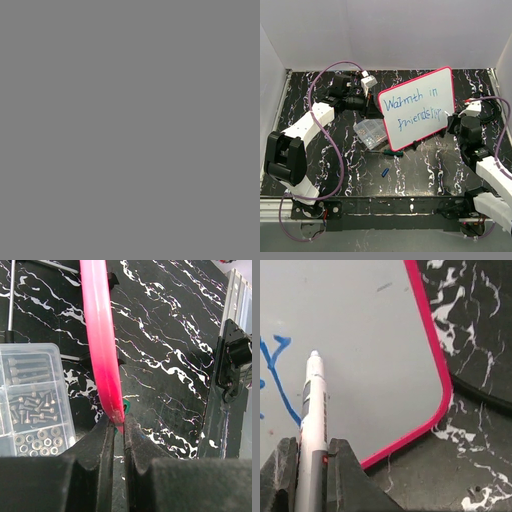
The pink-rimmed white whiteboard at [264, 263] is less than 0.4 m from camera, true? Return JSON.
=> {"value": true}
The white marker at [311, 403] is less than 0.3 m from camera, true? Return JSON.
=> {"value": true}
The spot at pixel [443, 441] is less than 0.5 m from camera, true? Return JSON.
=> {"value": true}
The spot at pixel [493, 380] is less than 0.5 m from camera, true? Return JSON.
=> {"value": true}
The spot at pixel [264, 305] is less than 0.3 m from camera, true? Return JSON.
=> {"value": true}
